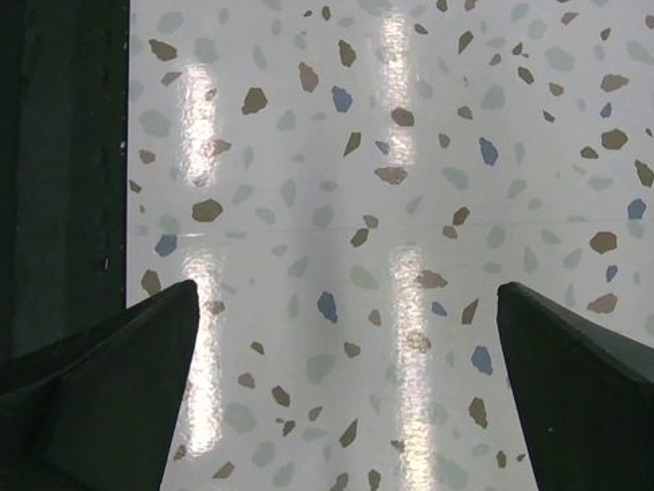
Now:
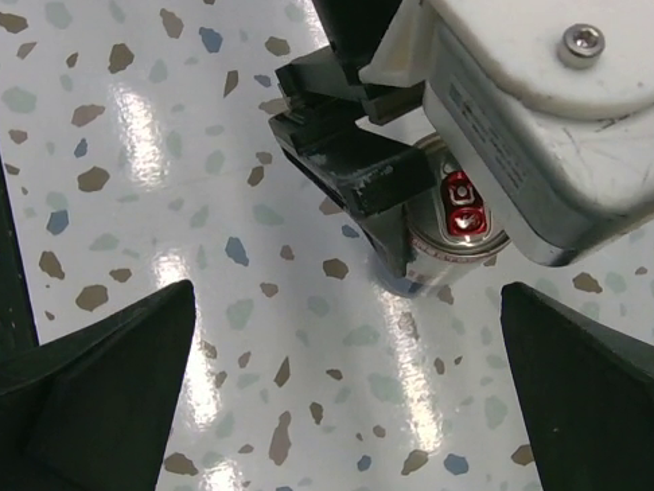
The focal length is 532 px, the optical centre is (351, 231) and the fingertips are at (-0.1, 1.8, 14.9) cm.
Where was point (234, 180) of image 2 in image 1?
[337, 238]
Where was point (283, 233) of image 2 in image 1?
[370, 295]
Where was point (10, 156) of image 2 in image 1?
[135, 174]
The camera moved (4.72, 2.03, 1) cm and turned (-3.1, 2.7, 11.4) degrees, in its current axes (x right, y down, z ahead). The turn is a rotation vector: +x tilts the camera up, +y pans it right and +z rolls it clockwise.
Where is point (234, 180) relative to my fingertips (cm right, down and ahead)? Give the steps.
In image 1: (337, 238)
Lens distortion: small
Without the rotation = (337, 238) rotated by (3.1, -2.7, -11.4) degrees = (311, 215)
Parallax in x = 311 − 234 = 77 px
Pixels from centre = 311 − 351 = -40 px
Depth = (focal length × move right − pixels from centre × move ahead) ÷ parallax = (532 × 4.72 − (-40) × 1) ÷ 77 = (2511.04 − (-40)) ÷ 77 = 2551.04 ÷ 77 = 33.1 cm
Right of the camera = (x − centre x) × depth ÷ focal length = (234 − 351) × 33.1 ÷ 532 = -7.3 cm
Down from the camera = (y − centre y) × depth ÷ focal length = (180 − 231) × 33.1 ÷ 532 = -3.2 cm
Offset = (right, down, depth) − fingertips = (-7.3, -3.2, 33.1) − (-0.1, 1.8, 14.9) = (-7.2, -5.0, 18.2) cm
Would the fingertips close on that exact spot? no
